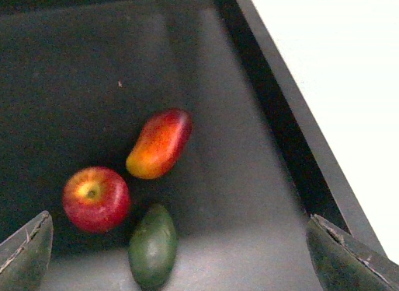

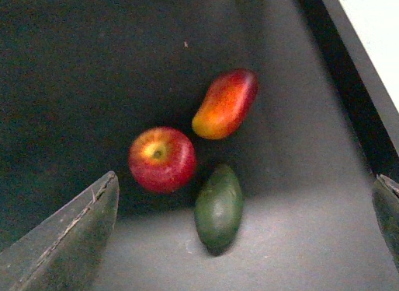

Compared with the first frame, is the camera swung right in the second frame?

no

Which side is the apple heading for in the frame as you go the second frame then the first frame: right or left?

left

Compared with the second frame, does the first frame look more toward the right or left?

right

